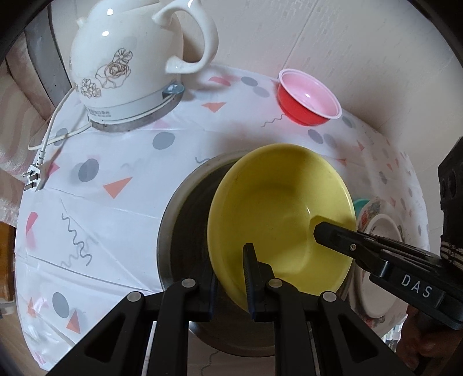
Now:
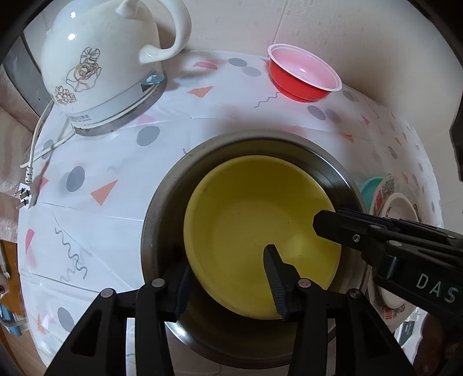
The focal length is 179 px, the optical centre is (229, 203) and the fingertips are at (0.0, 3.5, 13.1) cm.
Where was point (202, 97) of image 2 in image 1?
[215, 112]
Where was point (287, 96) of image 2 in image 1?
[291, 119]
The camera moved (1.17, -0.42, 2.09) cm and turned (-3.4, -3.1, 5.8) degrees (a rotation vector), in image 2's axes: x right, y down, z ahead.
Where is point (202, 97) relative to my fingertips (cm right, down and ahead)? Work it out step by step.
Same point in image 1: (215, 112)
Lens distortion: too large to triangulate
Depth ≈ 17.6 cm
Right of the camera ≈ -3.1 cm
Down from the camera ≈ -12.0 cm
Offset = (right, down, depth) − fingertips = (-3.1, -12.0, 17.6) − (0.0, 3.5, 13.1) = (-3.1, -15.5, 4.5) cm
Would the fingertips close on that exact spot? no
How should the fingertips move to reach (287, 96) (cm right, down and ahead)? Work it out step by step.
Same point in image 1: (291, 119)
Lens distortion: too large to triangulate
Depth ≈ 19.6 cm
Right of the camera ≈ 7.6 cm
Down from the camera ≈ -14.0 cm
Offset = (right, down, depth) − fingertips = (7.6, -14.0, 19.6) − (0.0, 3.5, 13.1) = (7.6, -17.5, 6.5) cm
Would the fingertips close on that exact spot? no
